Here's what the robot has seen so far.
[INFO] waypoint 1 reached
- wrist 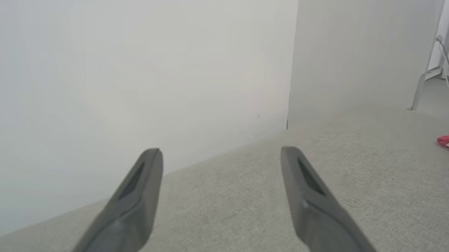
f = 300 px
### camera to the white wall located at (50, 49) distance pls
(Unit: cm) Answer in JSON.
{"result_cm": 35.5}

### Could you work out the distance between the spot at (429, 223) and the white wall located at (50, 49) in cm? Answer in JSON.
{"result_cm": 43.8}

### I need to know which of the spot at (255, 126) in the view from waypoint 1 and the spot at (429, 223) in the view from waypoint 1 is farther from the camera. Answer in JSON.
{"result": "spot at (255, 126) in the view from waypoint 1"}

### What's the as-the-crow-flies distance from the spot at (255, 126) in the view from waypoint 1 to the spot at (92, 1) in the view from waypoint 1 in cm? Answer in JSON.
{"result_cm": 39.8}

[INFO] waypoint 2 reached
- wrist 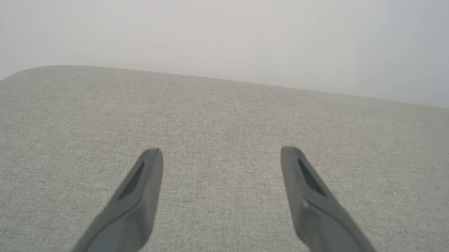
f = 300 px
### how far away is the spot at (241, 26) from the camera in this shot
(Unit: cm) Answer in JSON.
{"result_cm": 63.2}

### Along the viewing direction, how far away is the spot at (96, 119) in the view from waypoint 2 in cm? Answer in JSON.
{"result_cm": 35.5}

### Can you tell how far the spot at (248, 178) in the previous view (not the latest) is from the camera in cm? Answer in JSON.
{"result_cm": 32.3}

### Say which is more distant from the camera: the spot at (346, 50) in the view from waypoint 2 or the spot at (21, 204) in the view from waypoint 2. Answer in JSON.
{"result": "spot at (346, 50) in the view from waypoint 2"}

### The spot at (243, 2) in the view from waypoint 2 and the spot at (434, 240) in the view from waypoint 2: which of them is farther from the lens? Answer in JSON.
{"result": "spot at (243, 2) in the view from waypoint 2"}

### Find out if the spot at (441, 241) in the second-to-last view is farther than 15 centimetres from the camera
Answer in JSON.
{"result": true}

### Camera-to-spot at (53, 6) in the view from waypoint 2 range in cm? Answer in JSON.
{"result_cm": 60.2}

